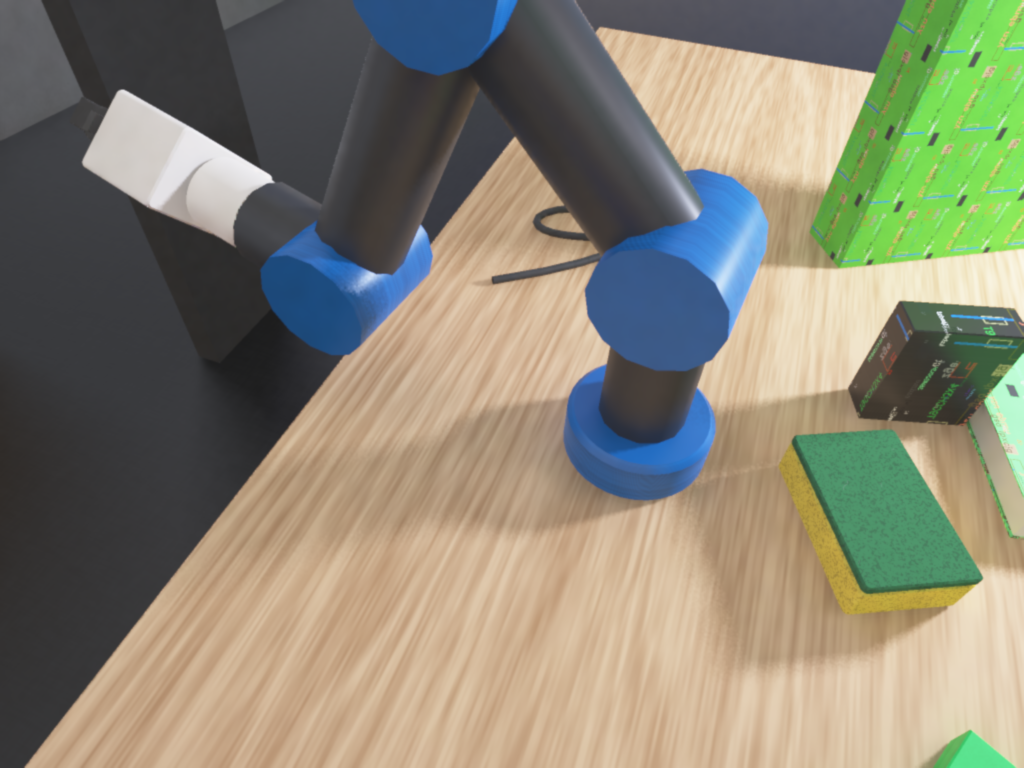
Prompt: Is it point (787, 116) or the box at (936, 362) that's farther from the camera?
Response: point (787, 116)

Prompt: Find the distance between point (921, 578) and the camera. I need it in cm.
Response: 35.1 centimeters

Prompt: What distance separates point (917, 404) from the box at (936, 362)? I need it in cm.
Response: 4.0 centimeters

